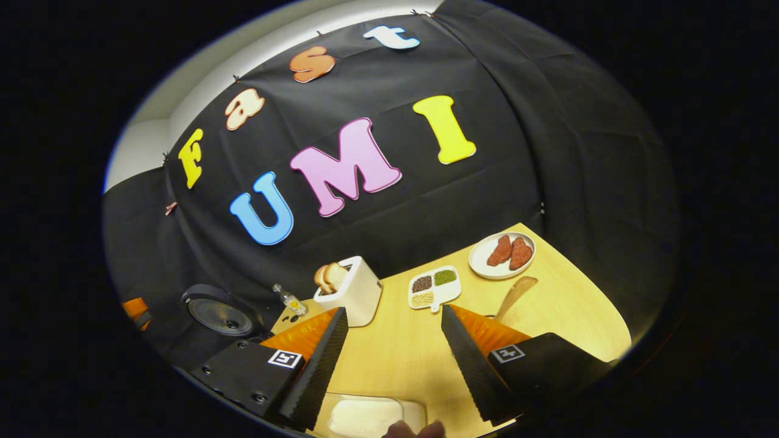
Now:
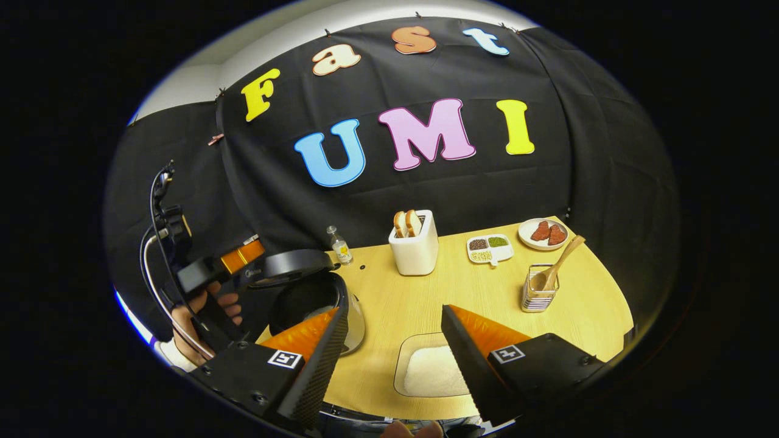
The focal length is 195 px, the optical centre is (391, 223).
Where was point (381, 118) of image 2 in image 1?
[293, 164]
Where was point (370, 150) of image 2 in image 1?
[293, 201]
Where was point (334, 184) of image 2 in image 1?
[273, 242]
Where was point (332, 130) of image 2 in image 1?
[255, 188]
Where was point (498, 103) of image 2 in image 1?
[415, 107]
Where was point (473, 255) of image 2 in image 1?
[414, 299]
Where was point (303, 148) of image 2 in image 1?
[237, 210]
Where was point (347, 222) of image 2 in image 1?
[297, 275]
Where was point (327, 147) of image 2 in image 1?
[255, 206]
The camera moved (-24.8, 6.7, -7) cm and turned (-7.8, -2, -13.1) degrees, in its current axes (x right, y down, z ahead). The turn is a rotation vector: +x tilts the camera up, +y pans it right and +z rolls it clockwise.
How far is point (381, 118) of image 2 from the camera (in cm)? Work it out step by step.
In image 1: (293, 164)
Lens distortion: too large to triangulate
Estimated depth: about 71.2 cm
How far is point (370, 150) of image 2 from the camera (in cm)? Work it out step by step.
In image 1: (293, 201)
Lens distortion: too large to triangulate
Estimated depth: about 78.8 cm
